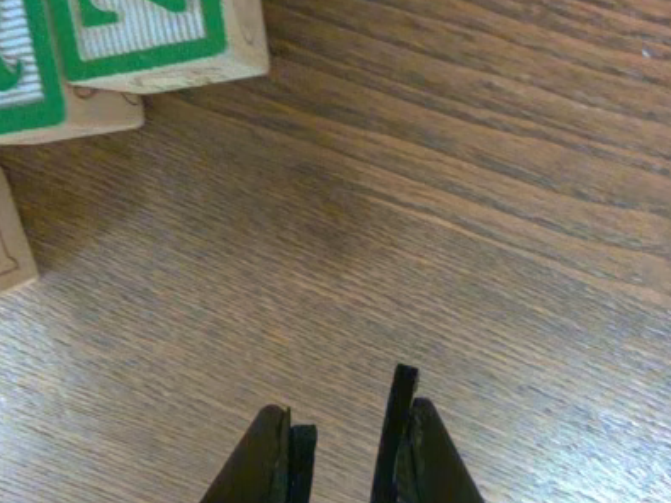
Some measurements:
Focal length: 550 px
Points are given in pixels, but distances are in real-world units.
(1) how far between the spot at pixel [569, 408] and the spot at pixel [530, 269]
Solution: 0.03 metres
(2) the depth at the spot at pixel [530, 269]?
Solution: 0.12 metres
(3) Tell me: the spot at pixel [372, 28] or the spot at pixel [255, 429], which is nearer the camera?
Solution: the spot at pixel [255, 429]
(4) Camera distance of the spot at pixel [78, 305]?
Solution: 0.13 metres
(5) Depth estimate for the spot at pixel [666, 417], please.
Solution: 0.12 metres
(6) Quick one: depth of the spot at pixel [299, 337]?
Solution: 0.13 metres
(7) Depth to the spot at pixel [569, 408], please.
Solution: 0.13 metres
